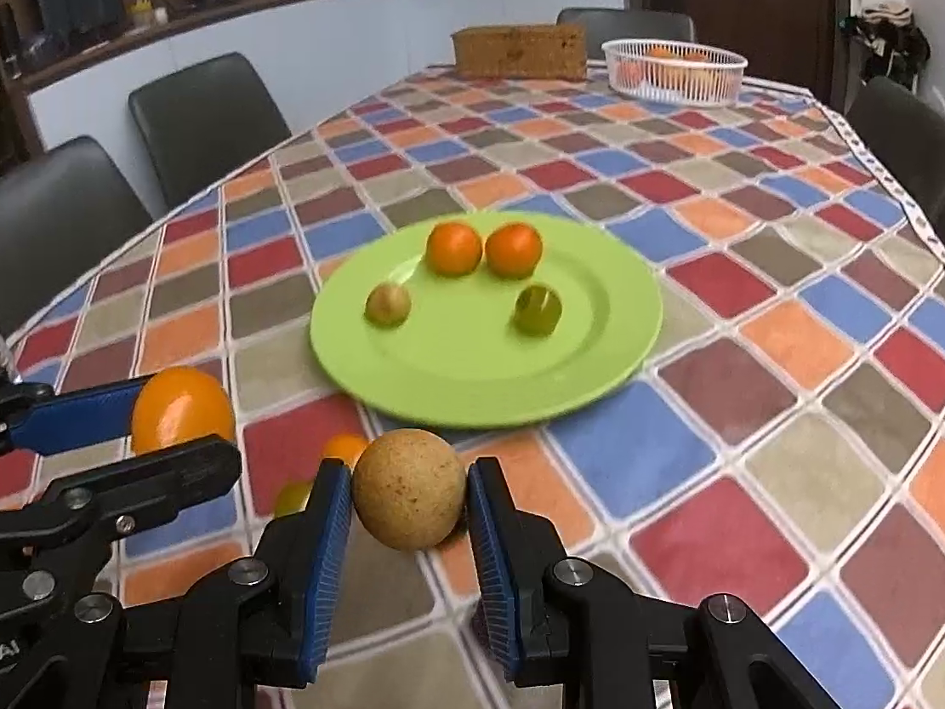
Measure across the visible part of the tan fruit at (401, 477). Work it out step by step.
Real size ≈ 2.8 cm
Opposite edges: (392, 431), (418, 551)
Apparent size = sqrt((418 - 392)^2 + (551 - 431)^2) = 123 px
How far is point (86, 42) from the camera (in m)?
1.09
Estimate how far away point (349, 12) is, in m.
1.55
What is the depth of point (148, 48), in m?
0.96
